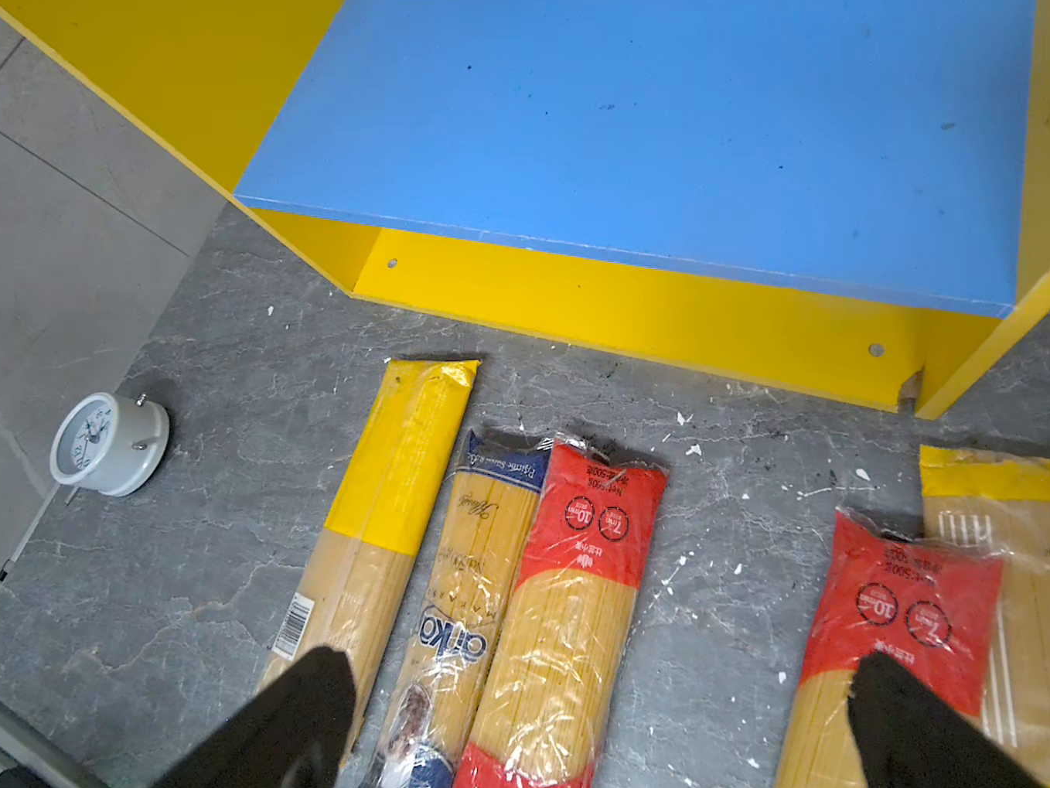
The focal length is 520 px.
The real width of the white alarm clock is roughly 97 mm.
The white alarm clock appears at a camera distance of 456 mm.
